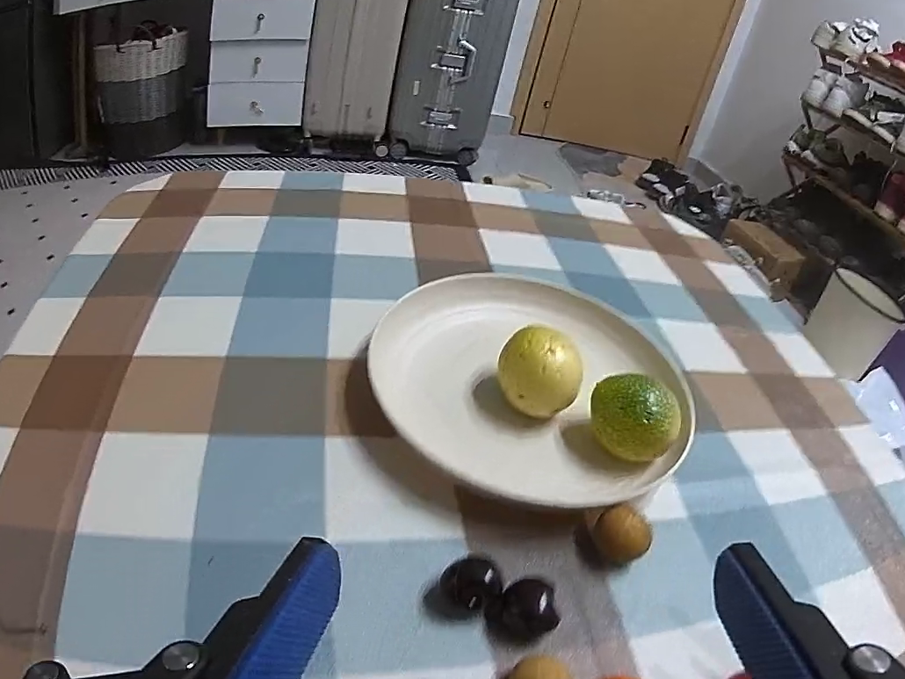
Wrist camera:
1. Any idea how wide the green fruit at pixel (636, 416) is? Give it in centimetres.
Roughly 4.9 centimeters
2. Seen from the camera, which is farther off, the green fruit at pixel (636, 416) or the plate at pixel (431, 361)?
The plate
